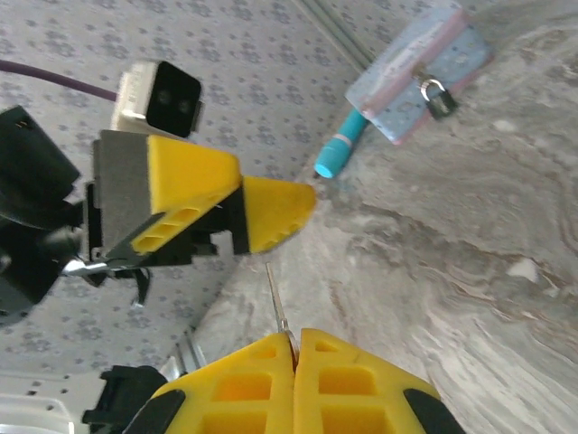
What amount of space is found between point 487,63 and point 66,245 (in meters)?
0.519

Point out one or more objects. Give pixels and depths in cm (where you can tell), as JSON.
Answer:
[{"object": "light-blue tin", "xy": [411, 68], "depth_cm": 45.7}, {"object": "key", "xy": [277, 299]}, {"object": "small dark padlock", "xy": [435, 96], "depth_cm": 46.1}]

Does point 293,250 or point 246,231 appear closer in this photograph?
point 246,231

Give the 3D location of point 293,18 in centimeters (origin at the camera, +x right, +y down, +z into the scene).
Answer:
(0.6, -43.7, 77.0)

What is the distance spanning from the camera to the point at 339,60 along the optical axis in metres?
0.825

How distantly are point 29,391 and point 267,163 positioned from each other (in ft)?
1.833

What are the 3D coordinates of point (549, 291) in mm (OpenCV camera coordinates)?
(183, 52, 246)

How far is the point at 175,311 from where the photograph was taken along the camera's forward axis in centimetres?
72.7

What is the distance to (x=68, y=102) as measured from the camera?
61.8 centimetres

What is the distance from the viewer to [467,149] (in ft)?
1.299

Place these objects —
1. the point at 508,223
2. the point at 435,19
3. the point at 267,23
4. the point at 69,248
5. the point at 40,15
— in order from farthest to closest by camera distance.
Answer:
1. the point at 267,23
2. the point at 40,15
3. the point at 435,19
4. the point at 508,223
5. the point at 69,248

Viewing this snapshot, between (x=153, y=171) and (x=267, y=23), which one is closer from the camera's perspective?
(x=153, y=171)

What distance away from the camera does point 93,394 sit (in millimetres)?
379

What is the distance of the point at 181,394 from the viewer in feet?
0.205

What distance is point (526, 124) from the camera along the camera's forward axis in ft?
1.147

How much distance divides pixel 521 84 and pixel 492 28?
16.9 centimetres

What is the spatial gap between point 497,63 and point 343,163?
256 mm

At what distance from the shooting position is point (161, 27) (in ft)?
2.191
